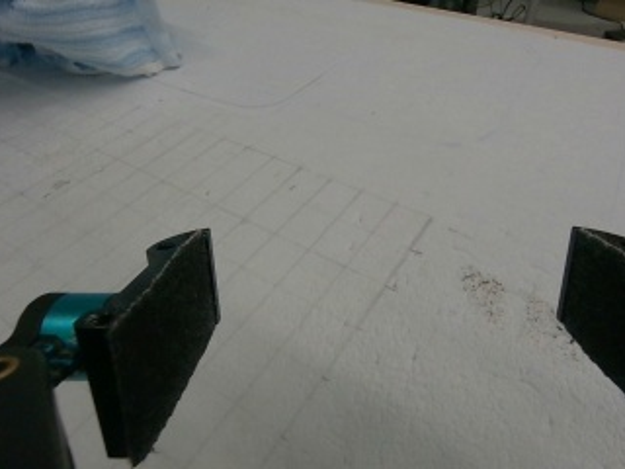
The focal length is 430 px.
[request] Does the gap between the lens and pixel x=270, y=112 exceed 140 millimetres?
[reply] yes
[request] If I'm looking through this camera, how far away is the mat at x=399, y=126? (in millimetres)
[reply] 261 millimetres
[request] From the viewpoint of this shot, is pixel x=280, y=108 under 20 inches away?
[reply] yes
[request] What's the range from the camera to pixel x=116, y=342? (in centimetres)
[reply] 6.6 centimetres
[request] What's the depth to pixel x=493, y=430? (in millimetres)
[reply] 132 millimetres
